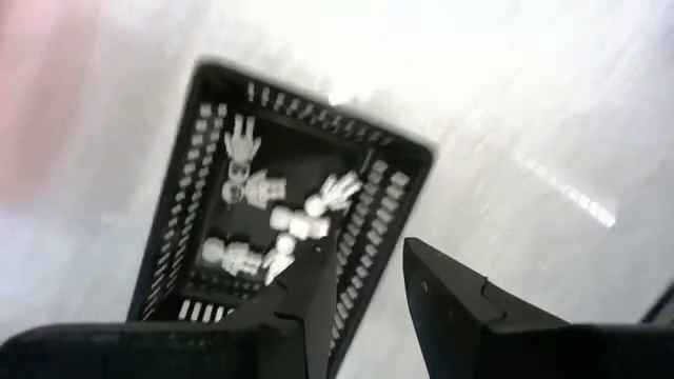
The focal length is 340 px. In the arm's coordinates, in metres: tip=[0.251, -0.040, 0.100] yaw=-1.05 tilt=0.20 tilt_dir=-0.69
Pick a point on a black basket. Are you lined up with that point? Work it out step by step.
Black basket: pixel (321, 142)
Where the gripper would land: (327, 180)
Error right in the picture ≈ -0.002 m
Error up in the picture ≈ 0.022 m
Picture right, in the arm's axes = (cos(yaw), sin(yaw)) = (cos(-1.05), sin(-1.05)) = (0.498, -0.867)
Picture up, in the arm's axes = (-sin(yaw), cos(yaw)) = (0.867, 0.498)
Move = error right × picture right + error up × picture up = -0.002 × (0.498, -0.867) + 0.022 × (0.867, 0.498) = (0.018, 0.013) m
Target = tip + move = (0.251, -0.040) + (0.018, 0.013) = (0.269, -0.027) m
Length of the move = √(0.018² + 0.013²) = 0.022 m
Lined up (within 0.02 m)? 0.022 ≥ 0.02, so no
